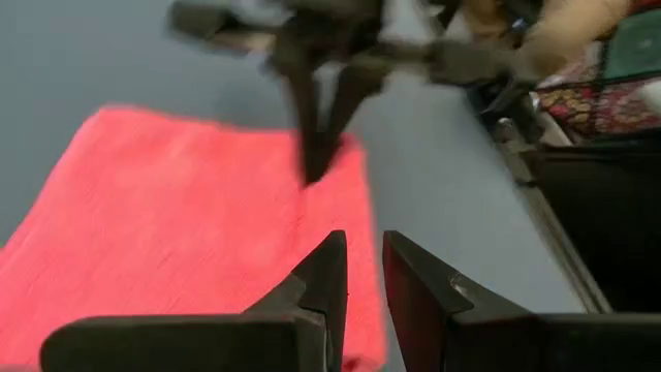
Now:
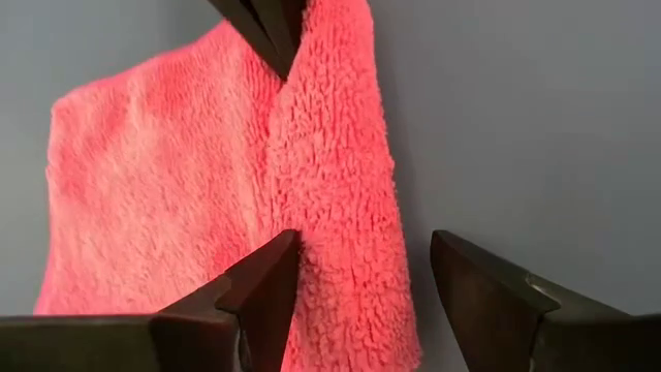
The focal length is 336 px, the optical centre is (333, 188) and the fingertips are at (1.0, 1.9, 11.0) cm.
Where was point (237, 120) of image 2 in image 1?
[270, 188]
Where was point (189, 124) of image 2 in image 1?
[227, 174]
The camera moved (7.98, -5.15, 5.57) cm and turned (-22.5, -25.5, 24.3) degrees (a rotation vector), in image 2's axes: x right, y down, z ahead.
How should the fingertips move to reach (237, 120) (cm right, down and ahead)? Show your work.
Same point in image 1: (270, 188)
Lens distortion: small
With the camera's turn undone = (270, 188) rotated by (22.5, 25.5, -24.3) degrees = (396, 45)
Parallax in x = 396 − 237 = 159 px
Pixels from centre = 396 − 333 = 63 px
Depth = (focal length × move right − pixels from centre × move ahead) / parallax = (336 × 7.98 − 63 × 5.57) / 159 = (2681.28 − 350.91) / 159 = 2330.37 / 159 = 14.7 cm
Right of the camera = (x − centre x) × depth / focal length = (237 − 333) × 14.7 / 336 = -4.2 cm
Down from the camera = (y − centre y) × depth / focal length = (120 − 188) × 14.7 / 336 = -3.0 cm
Offset = (right, down, depth) − fingertips = (-4.2, -3.0, 14.7) − (1.0, 1.9, 11.0) = (-5.2, -4.9, 3.7) cm
Is that point where the fingertips would close? no
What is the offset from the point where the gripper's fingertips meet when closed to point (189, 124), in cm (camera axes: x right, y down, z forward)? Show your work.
Same point in image 1: (227, 174)
Lens distortion: small
With the camera's turn undone = (227, 174) rotated by (22.5, 25.5, -24.3) degrees = (350, 54)
Parallax in x = 350 − 189 = 161 px
Pixels from centre = 350 − 333 = 17 px
Depth = (focal length × move right − pixels from centre × move ahead) / parallax = (336 × 7.98 − 17 × 5.57) / 161 = (2681.28 − 94.69) / 161 = 2586.59 / 161 = 16.1 cm
Right of the camera = (x − centre x) × depth / focal length = (189 − 333) × 16.1 / 336 = -6.9 cm
Down from the camera = (y − centre y) × depth / focal length = (124 − 188) × 16.1 / 336 = -3.1 cm
Offset = (right, down, depth) − fingertips = (-6.9, -3.1, 16.1) − (1.0, 1.9, 11.0) = (-7.9, -5.0, 5.1) cm
Is that point where the fingertips would close? no
